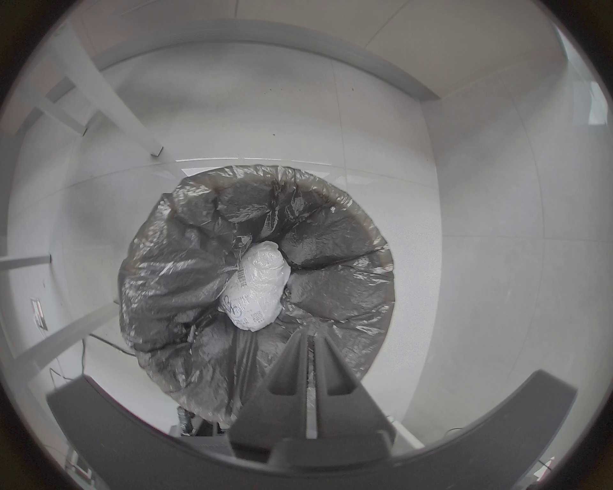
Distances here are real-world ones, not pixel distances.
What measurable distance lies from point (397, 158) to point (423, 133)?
0.917 feet

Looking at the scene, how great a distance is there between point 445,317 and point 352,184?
67.4 centimetres

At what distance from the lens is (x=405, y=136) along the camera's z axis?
0.486 m

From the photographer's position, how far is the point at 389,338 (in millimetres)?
488

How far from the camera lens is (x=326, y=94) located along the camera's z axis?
1.246ft

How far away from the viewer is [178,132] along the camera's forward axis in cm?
26.8

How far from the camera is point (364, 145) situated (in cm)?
42.5

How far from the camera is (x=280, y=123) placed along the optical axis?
0.344 m

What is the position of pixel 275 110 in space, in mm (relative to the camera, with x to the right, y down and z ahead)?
(-76, -337, 338)

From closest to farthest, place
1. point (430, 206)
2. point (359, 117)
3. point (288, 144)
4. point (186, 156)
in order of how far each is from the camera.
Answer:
point (186, 156), point (288, 144), point (359, 117), point (430, 206)

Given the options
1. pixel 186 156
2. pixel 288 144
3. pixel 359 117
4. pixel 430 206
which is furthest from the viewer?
pixel 430 206

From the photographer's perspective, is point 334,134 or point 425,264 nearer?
point 334,134

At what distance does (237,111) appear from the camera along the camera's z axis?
30.9cm

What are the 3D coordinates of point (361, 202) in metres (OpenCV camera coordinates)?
(0.149, -0.115, 0.426)

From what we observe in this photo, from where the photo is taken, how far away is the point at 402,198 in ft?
1.573

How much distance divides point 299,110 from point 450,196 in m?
0.633

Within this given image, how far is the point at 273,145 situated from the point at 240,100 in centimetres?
15.7

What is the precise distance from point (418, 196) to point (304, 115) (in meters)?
0.461

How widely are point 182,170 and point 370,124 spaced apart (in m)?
0.540

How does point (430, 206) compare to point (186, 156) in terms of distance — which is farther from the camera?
point (430, 206)

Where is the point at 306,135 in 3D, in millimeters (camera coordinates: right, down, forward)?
(0, -275, 367)

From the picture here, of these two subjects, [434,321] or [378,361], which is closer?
[378,361]

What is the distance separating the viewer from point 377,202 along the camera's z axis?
445mm
